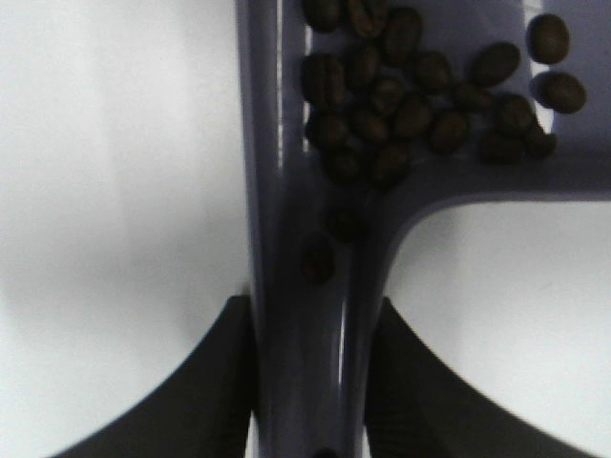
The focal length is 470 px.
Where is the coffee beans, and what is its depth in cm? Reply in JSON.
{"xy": [421, 86], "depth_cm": 11.7}
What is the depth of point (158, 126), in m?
0.116
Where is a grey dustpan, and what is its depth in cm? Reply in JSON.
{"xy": [296, 192], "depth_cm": 12.6}
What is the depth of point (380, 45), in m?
0.114
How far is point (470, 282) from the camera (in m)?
0.134
